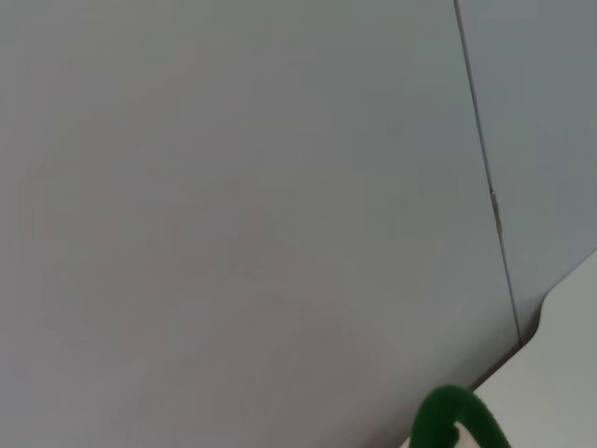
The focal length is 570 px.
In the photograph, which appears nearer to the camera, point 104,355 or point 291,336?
point 104,355

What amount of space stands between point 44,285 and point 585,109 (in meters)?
0.43

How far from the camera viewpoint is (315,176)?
362 millimetres

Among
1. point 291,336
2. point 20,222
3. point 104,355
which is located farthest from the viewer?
point 291,336

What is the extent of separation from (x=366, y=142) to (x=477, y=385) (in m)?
0.31

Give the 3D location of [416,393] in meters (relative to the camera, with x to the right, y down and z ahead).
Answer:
(0.112, 0.151, 0.516)

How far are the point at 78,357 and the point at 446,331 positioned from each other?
310 mm

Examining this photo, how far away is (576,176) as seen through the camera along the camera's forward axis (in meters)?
0.51

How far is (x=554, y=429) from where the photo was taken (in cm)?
45.0

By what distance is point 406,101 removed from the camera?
375 millimetres

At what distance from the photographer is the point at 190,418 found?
1.285 feet

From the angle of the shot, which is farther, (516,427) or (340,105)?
(516,427)

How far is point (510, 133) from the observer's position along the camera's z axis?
0.44m

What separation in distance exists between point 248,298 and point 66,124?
159 millimetres

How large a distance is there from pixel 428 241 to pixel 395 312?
6.3 centimetres

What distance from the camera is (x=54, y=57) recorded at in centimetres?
26.3

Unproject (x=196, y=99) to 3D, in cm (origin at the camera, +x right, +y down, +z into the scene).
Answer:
(-5.1, -6.8, 30.3)

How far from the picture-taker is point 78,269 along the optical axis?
30.9 centimetres

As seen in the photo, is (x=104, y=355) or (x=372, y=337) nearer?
(x=104, y=355)

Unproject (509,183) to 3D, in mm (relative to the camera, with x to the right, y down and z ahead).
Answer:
(176, -35, 463)

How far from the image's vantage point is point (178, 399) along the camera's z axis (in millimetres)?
379

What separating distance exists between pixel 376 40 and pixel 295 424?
0.29 meters

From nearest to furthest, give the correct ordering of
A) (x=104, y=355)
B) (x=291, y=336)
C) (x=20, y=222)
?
(x=20, y=222) < (x=104, y=355) < (x=291, y=336)
